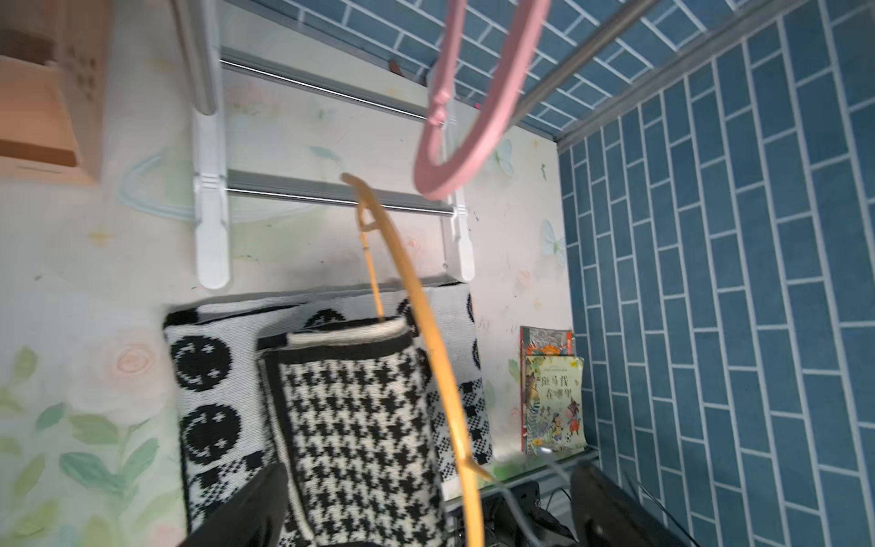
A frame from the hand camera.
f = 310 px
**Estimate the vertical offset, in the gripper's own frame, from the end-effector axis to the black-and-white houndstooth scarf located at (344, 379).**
down 12 centimetres

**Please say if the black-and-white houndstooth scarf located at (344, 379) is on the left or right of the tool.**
left

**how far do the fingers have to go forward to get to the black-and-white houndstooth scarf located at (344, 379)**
16 centimetres

